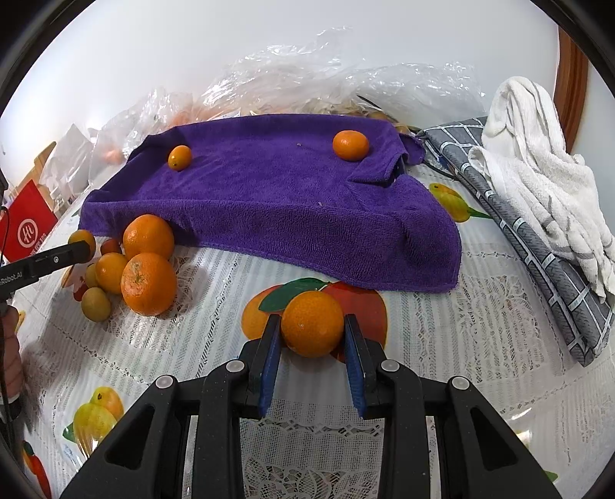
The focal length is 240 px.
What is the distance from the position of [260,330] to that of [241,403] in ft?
0.211

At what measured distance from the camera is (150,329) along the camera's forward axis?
0.126m

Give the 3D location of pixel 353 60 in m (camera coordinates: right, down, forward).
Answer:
(0.058, -0.284, 0.240)

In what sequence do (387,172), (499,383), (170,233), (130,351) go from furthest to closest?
(387,172), (170,233), (130,351), (499,383)

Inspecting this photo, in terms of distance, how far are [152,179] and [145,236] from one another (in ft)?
0.565

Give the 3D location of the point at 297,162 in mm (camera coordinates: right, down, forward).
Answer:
(-15, -106, 238)

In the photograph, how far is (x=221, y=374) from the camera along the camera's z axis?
0.231ft

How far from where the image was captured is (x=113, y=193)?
0.664 ft

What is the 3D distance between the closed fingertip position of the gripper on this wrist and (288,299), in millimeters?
22

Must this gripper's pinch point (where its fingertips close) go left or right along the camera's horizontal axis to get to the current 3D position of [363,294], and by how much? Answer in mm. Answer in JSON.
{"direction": "right", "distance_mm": 30}

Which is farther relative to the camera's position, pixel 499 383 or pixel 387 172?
pixel 387 172

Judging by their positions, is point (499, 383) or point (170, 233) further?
point (170, 233)

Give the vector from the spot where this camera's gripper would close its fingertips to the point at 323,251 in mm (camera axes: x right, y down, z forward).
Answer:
(6, -43, 12)

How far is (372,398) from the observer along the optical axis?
6.6 centimetres

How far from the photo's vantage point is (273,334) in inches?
3.85

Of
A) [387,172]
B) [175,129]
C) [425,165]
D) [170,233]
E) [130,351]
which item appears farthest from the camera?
[175,129]

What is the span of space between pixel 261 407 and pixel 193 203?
0.445 ft

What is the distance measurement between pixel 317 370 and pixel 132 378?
116 millimetres

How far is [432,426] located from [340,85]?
371 millimetres

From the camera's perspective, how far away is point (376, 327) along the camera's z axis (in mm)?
125

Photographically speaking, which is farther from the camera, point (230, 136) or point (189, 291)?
point (230, 136)

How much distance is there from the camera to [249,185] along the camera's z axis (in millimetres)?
212

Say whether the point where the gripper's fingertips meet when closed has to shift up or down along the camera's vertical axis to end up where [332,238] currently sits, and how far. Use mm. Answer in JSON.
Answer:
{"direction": "up", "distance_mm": 50}

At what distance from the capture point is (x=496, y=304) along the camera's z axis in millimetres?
127

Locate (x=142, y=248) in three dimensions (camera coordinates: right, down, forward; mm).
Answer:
(-117, -9, 133)

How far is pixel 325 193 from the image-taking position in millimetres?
198

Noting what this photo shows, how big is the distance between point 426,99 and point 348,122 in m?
0.120
